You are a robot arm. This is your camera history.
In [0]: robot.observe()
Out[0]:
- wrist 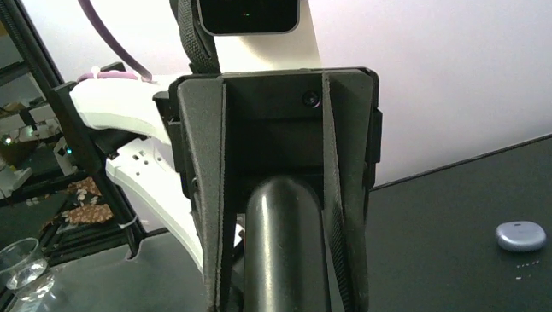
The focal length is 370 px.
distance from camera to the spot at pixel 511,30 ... 692 millimeters
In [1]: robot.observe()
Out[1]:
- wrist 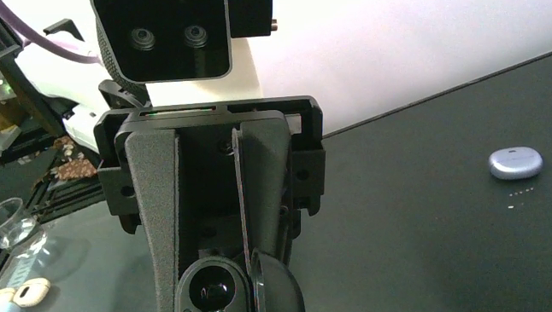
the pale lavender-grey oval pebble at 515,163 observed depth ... 483 millimeters
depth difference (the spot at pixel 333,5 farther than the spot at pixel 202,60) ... 484 millimeters
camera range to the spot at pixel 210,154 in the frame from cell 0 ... 133 millimeters
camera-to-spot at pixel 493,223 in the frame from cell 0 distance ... 580 millimeters
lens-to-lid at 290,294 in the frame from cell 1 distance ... 104 millimeters
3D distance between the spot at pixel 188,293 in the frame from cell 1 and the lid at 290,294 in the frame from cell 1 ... 35 millimeters
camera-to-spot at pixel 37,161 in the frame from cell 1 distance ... 1071 millimeters
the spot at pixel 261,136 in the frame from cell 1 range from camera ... 144 millimeters
